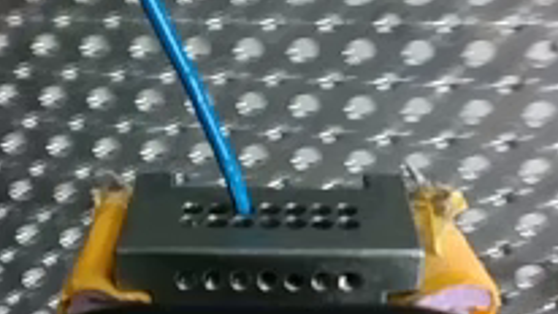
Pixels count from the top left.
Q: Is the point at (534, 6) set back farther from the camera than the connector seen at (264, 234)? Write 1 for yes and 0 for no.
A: 1
